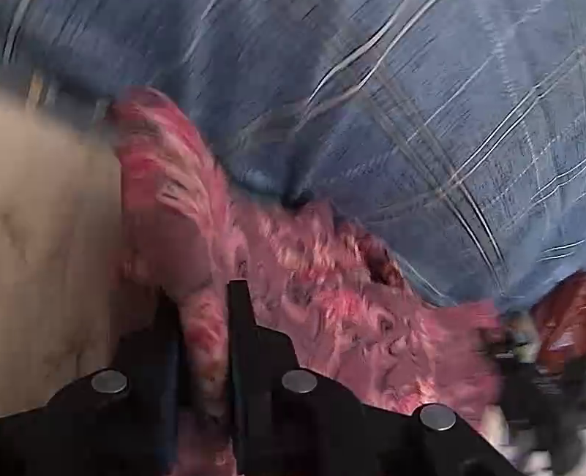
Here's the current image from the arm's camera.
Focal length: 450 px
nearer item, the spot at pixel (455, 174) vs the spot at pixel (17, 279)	The spot at pixel (17, 279)
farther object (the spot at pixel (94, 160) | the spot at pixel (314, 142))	The spot at pixel (314, 142)
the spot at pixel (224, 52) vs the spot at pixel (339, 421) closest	The spot at pixel (339, 421)
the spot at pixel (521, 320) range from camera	755 mm
